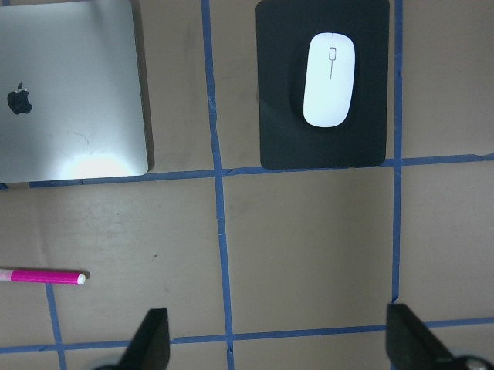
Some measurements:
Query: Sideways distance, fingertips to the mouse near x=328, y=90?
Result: Right by 84 mm
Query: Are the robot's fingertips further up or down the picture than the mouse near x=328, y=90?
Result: Down
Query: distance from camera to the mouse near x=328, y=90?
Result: 435 mm
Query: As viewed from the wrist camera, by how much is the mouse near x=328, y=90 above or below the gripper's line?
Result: Up by 141 mm
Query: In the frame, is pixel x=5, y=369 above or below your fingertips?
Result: Below
